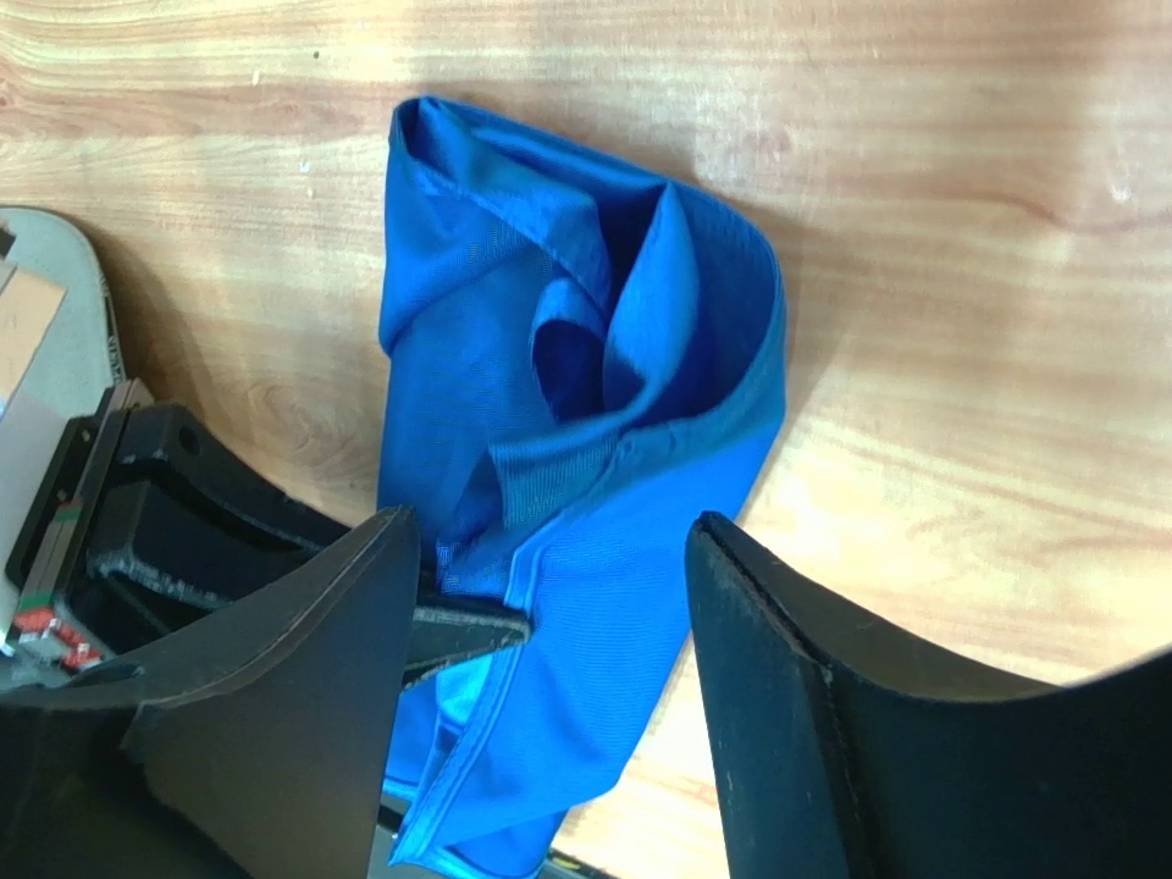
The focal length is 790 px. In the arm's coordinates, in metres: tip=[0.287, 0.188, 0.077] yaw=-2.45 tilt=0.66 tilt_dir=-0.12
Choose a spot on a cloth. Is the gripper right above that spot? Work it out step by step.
Cloth: at (586, 349)
Going straight down, the gripper lands at: (619, 458)
Error right in the picture ≈ -0.015 m
Error up in the picture ≈ 0.019 m
Picture right, in the arm's axes = (cos(yaw), sin(yaw)) = (cos(-2.45), sin(-2.45)) = (-0.770, -0.638)
Picture up, in the arm's axes = (-sin(yaw), cos(yaw)) = (0.638, -0.770)
Move = error right × picture right + error up × picture up = -0.015 × (-0.770, -0.638) + 0.019 × (0.638, -0.770) = (0.024, -0.005) m
Goal = tip + move = (0.287, 0.188) + (0.024, -0.005) = (0.311, 0.183) m
Distance to move = √(0.024² + (-0.005)²) = 0.025 m
Lined up (within 0.02 m)? 0.025 ≥ 0.02, so no
